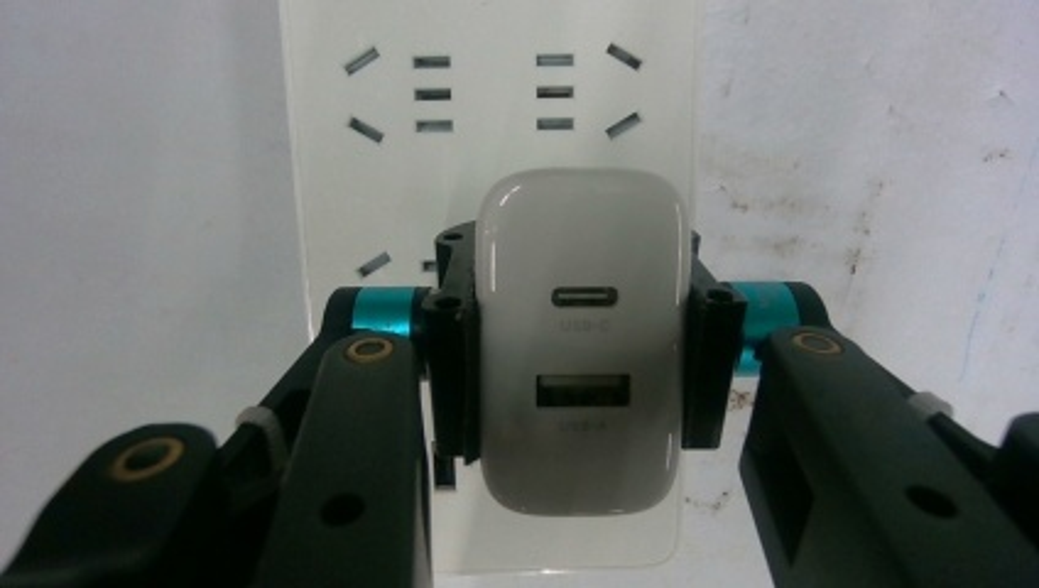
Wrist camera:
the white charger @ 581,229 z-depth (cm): 7.0
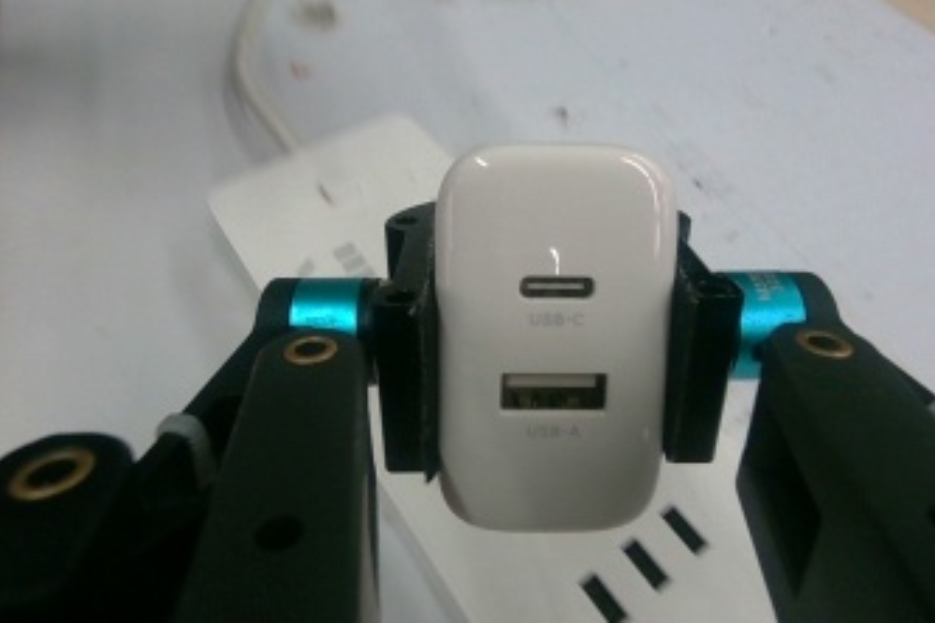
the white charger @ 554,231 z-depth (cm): 8.0
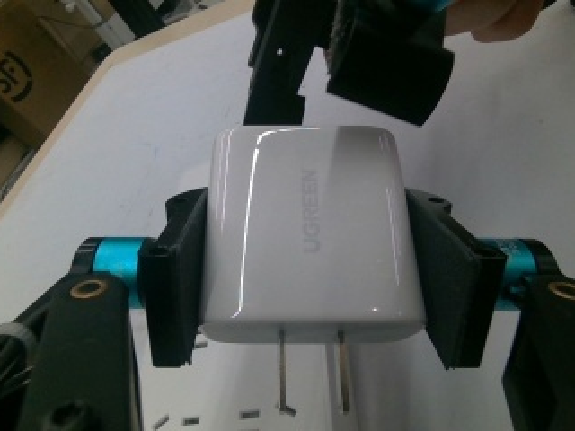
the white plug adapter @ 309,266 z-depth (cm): 7.5
